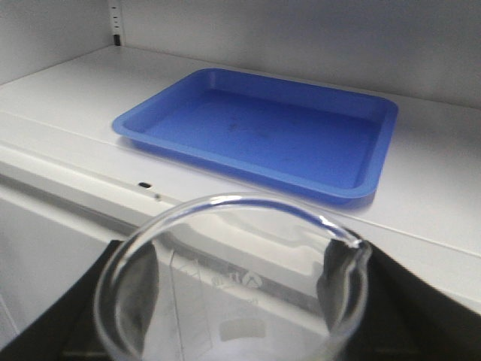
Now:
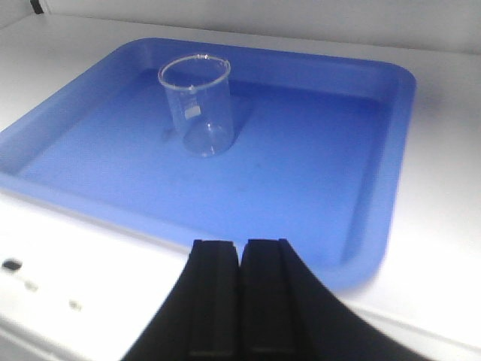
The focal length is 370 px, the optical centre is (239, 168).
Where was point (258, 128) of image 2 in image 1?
[293, 129]
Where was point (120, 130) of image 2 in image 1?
[199, 122]
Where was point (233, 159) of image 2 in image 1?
[279, 144]
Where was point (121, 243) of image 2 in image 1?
[214, 178]
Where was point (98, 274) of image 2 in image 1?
[204, 191]
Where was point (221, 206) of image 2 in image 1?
[274, 165]
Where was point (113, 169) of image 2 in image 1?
[200, 142]
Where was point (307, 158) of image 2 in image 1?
[327, 147]
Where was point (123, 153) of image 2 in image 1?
[205, 134]
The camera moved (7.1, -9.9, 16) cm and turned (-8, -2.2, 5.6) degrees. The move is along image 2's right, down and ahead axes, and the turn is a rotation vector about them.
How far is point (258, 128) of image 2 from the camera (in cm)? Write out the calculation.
Match in image 1: (293, 129)
Lens distortion: small
Without the rotation = (293, 129) rotated by (8, 2.2, -5.6) degrees = (302, 69)
Disparity in y = 69 - 128 = -59 px
Pixels from centre = 69 - 168 = -99 px
Depth = (focal length * move down - pixels from centre * move ahead) / disparity = (370 * (-9.9) - (-99) * 16) / (-59) = (-3663 - (-1584)) / (-59) = -2079 / (-59) = 35.2 cm
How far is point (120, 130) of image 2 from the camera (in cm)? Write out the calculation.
Match in image 1: (199, 122)
Lens distortion: small
Without the rotation = (199, 122) rotated by (8, 2.2, -5.6) degrees = (205, 72)
Disparity in x = 205 - 120 = 85 px
Pixels from centre = 205 - 239 = -34 px
Depth = (focal length * move right - pixels from centre * move ahead) / disparity = (370 * 7.1 - (-34) * 16) / 85 = (2627 - (-544)) / 85 = 3171 / 85 = 37.3 cm
